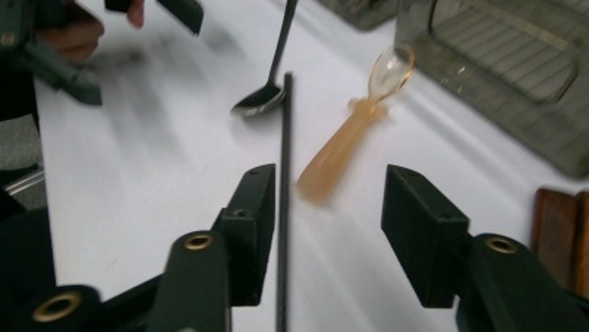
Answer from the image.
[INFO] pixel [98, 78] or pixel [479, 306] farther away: pixel [98, 78]
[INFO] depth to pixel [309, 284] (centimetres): 16
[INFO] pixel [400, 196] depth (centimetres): 9
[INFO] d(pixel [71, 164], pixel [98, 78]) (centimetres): 10
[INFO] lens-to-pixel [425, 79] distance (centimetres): 22
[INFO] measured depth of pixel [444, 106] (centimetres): 20
